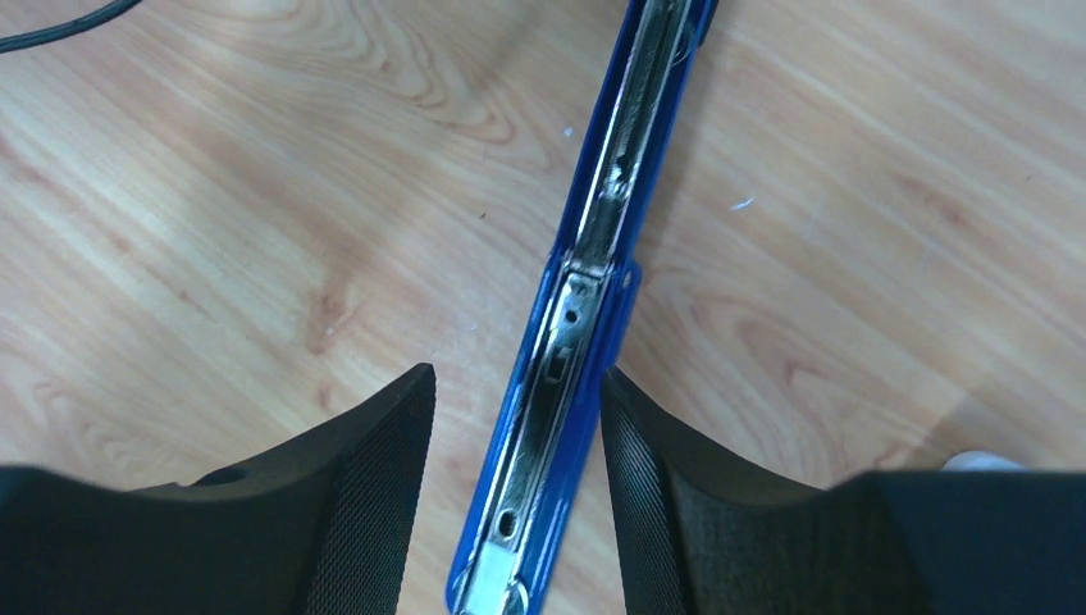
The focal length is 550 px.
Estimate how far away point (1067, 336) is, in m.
0.166
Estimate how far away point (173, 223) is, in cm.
23.0
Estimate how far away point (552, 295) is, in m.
0.171
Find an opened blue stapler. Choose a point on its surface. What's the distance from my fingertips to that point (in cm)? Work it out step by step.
Where the fingertips would meet: pixel (515, 377), depth ≈ 14.9 cm
Opened blue stapler: pixel (612, 192), depth ≈ 16.7 cm
Ahead = object depth - fingertip depth = 16.7 - 14.9 = 1.8 cm
Right of the fingertips ≈ 2.9 cm
Down from the fingertips ≈ -5.3 cm
Straight-line distance = √(ahead² + right² + down²) = √(1.8² + 2.9² + (-5.3)²) = 6.3 cm
